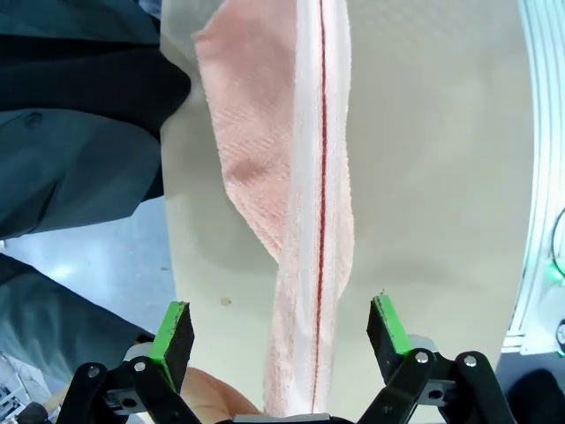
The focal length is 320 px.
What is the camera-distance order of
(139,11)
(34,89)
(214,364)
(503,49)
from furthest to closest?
1. (214,364)
2. (139,11)
3. (503,49)
4. (34,89)

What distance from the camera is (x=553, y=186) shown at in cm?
48.2

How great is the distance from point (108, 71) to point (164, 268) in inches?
56.67

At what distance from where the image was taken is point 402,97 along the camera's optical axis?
0.403 metres

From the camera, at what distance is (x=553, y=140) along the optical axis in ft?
1.525

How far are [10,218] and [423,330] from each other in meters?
0.618

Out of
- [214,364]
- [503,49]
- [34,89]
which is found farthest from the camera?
[214,364]

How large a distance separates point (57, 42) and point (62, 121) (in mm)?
101

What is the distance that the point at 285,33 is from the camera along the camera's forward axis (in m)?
0.413

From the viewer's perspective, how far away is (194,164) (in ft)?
1.646

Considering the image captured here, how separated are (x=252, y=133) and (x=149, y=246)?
4.604 ft

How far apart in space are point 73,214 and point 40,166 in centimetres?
11.1

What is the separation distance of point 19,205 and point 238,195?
31.0 cm

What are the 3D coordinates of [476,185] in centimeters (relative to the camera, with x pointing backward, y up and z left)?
(-40.0, 4.6, -28.0)

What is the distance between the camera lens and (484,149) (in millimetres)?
387

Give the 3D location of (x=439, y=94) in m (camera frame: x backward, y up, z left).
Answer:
(-0.388, 0.170, -0.220)

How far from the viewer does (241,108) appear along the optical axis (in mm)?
452

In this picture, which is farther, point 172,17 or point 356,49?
point 172,17

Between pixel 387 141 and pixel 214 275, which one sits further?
pixel 214 275

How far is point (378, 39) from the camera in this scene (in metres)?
0.392

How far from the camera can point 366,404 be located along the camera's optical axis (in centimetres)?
51.8

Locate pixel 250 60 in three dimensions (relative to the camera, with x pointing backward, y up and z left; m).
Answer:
(-0.436, 0.232, 0.046)

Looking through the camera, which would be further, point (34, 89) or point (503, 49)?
point (503, 49)
